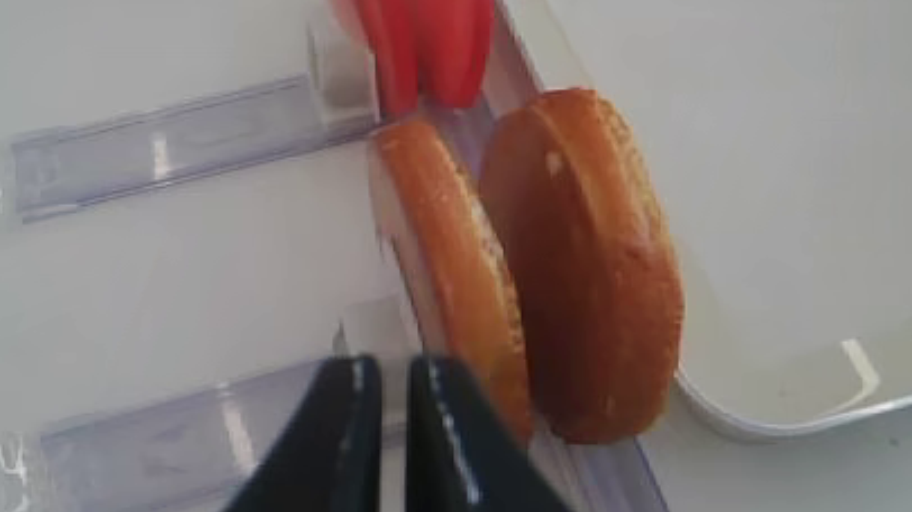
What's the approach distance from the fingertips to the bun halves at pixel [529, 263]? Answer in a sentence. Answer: Ignoring sideways offset, the bun halves at pixel [529, 263] are ahead of the fingertips along the approach axis by 0.166 m.
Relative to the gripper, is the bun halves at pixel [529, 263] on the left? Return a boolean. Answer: False
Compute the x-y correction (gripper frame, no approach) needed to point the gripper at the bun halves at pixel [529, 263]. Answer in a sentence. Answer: In the gripper's frame, pointing the fingers straight at the bun halves at pixel [529, 263] calls for a shift of 0.040 m right and 0.069 m down.
